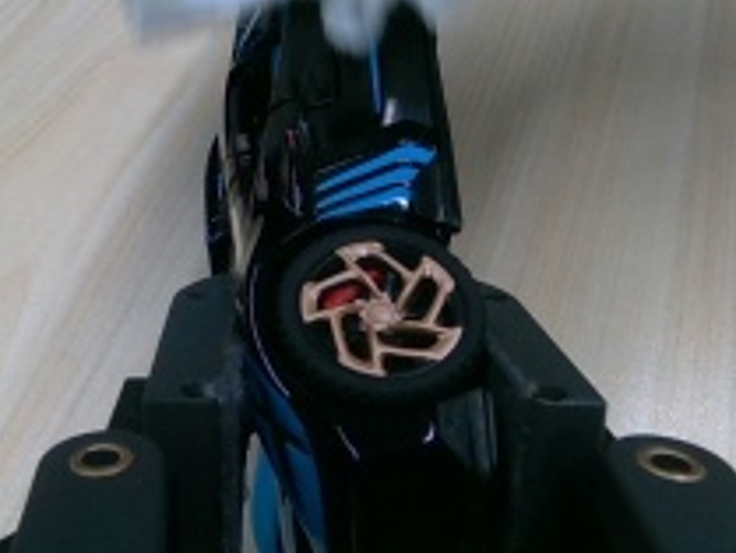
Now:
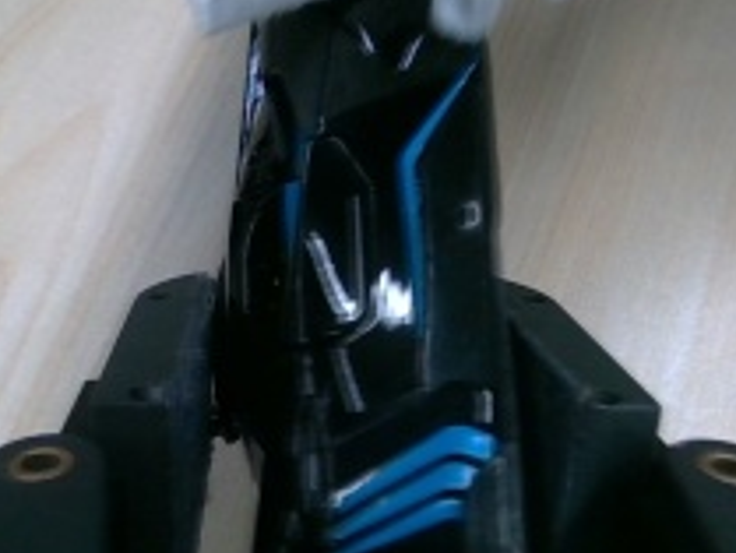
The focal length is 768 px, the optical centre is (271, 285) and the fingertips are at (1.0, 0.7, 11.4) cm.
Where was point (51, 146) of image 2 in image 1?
out of view
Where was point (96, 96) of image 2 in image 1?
[23, 261]
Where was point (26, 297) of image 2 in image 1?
out of view
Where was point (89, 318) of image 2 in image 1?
out of view
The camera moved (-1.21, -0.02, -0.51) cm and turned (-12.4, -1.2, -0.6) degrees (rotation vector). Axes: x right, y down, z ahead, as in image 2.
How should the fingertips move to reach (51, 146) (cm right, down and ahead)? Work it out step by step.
In image 1: out of view, so can't triangulate
Depth ≈ 16.9 cm
Right of the camera = (x - centre x) × depth / focal length = (51 - 271) × 16.9 / 768 = -4.8 cm
Down from the camera = (y - centre y) × depth / focal length = (146 - 285) × 16.9 / 768 = -3.1 cm
Offset = (right, down, depth) - fingertips = (-4.8, -3.1, 16.9) - (1.0, 0.7, 11.4) = (-5.8, -3.8, 5.5) cm
Between the fingers? no
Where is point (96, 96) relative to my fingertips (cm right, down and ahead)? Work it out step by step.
In image 1: (23, 261)
Lens distortion: small
Without the rotation = (23, 261) rotated by (12.4, 1.2, 0.6) degrees = (34, 89)
Disparity in x = 34 - 96 = -62 px
Pixels from centre = 34 - 271 = -237 px
Depth = (focal length × move right - pixels from centre × move ahead) / disparity = (768 × (-1.21) - (-237) × (-0.51)) / (-62) = (-929.28 - 120.87) / (-62) = -1050.15 / (-62) = 16.9 cm
Right of the camera = (x - centre x) × depth / focal length = (96 - 271) × 16.9 / 768 = -3.9 cm
Down from the camera = (y - centre y) × depth / focal length = (96 - 285) × 16.9 / 768 = -4.2 cm
Offset = (right, down, depth) - fingertips = (-3.9, -4.2, 16.9) - (1.0, 0.7, 11.4) = (-4.9, -4.9, 5.5) cm
Between the fingers? no
